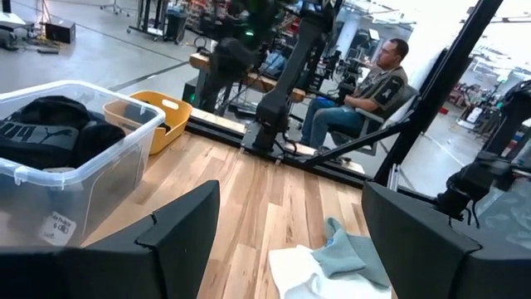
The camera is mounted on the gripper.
How should the TCP move vertically in its camera image, up or down, to point straight at the white cloth near 301,281? Answer: Down, in the camera frame.
You're looking through the wrist camera. How would you move to aim straight at the small white tag near 56,232? Answer: Needs 27.6 cm to the left and 15.3 cm down to point at the small white tag near 56,232.
Sideways distance, fingertips to the white cloth near 301,281? Answer: Should be 4.1 cm to the right.
How far is it, along the gripper's heading, from the fingertips to the small white tag near 56,232? Answer: The small white tag near 56,232: 18.2 cm.
